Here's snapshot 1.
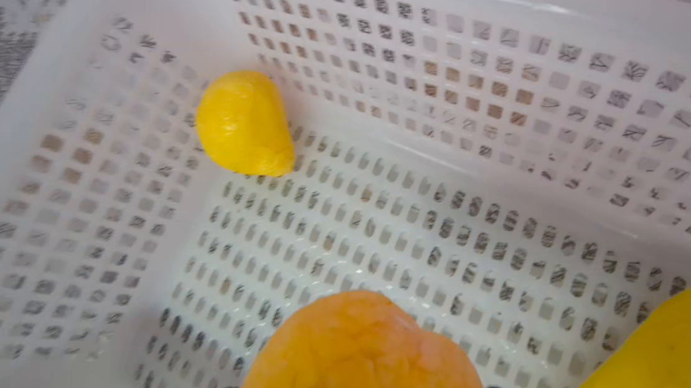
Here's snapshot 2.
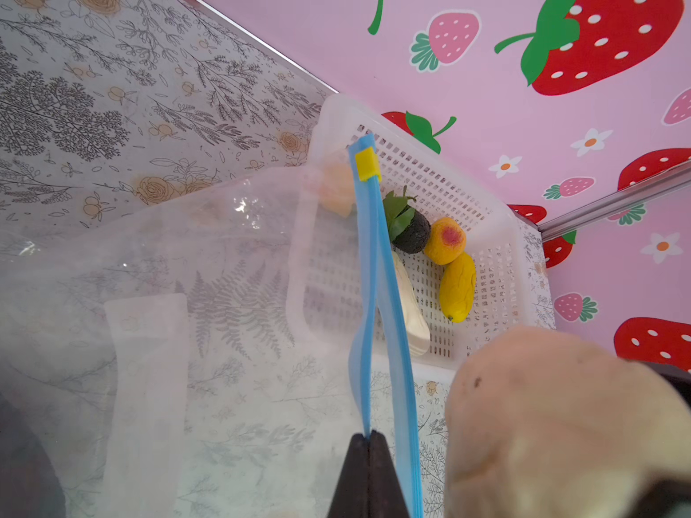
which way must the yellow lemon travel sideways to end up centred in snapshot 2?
left
